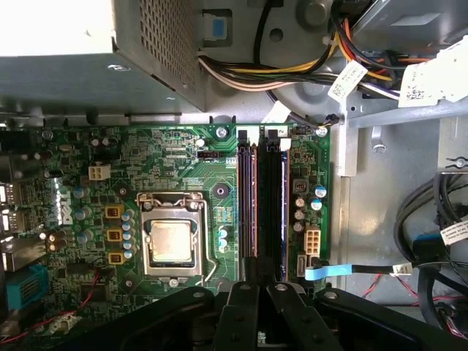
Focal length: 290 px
Query: Ignore everything else; how wide is the silver square processor seen at (171, 235)? Answer in a sentence.
Result: Measured across, the silver square processor seen at (171, 235) comes to 0.031 metres.
Query: depth of the green motherboard seen at (111, 177)
Answer in a sentence.
Result: The green motherboard seen at (111, 177) appears at a camera distance of 0.220 metres.
Query: Now find how far the green motherboard seen at (111, 177) is from the silver square processor seen at (171, 235). Answer in a sentence.
Result: The vector from the silver square processor seen at (171, 235) to the green motherboard seen at (111, 177) has a length of 0.064 metres.
